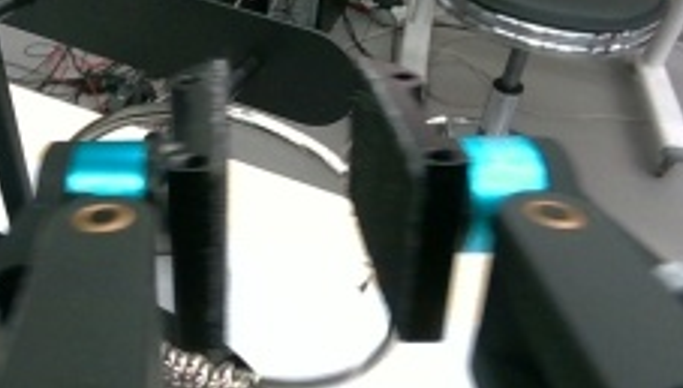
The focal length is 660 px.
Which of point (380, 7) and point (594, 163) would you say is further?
point (380, 7)

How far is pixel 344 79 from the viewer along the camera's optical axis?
0.477ft

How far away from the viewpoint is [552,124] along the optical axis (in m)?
1.61

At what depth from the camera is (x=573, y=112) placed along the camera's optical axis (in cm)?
165.6

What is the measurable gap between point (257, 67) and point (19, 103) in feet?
1.12

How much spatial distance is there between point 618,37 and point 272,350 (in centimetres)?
70.5

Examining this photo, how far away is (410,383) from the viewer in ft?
1.00

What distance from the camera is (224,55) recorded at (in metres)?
0.15

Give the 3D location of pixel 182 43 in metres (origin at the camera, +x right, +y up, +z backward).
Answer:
(-0.039, 0.036, -0.153)

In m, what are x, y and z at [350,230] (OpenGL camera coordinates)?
(0.004, -0.020, -0.374)

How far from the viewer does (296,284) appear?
33.6cm

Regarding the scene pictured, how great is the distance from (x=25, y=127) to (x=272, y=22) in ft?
1.04

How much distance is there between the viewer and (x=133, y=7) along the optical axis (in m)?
0.15

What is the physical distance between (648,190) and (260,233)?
1.29 meters

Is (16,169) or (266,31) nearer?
(266,31)

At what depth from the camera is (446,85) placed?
1.66 m

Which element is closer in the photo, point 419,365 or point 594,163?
point 419,365

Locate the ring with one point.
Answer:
(320, 371)
